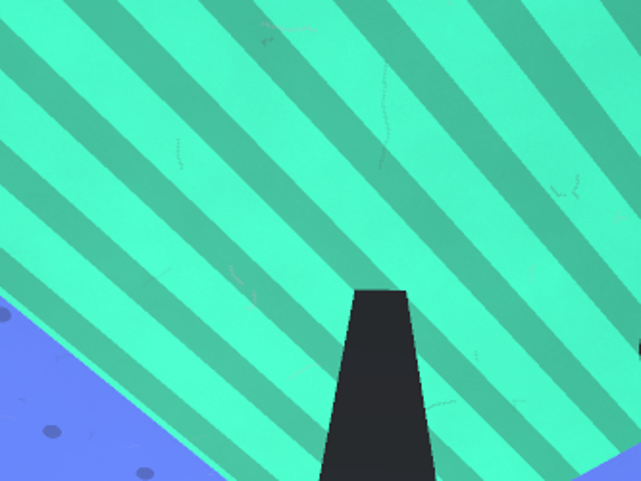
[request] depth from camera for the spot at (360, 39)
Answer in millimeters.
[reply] 262 millimeters
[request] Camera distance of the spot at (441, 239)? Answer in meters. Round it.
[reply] 0.30 meters
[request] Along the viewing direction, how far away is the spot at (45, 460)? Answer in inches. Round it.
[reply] 14 inches
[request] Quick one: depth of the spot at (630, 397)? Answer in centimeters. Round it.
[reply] 33 centimeters
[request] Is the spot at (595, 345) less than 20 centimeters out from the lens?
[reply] no
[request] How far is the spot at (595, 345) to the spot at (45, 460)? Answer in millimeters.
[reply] 179 millimeters
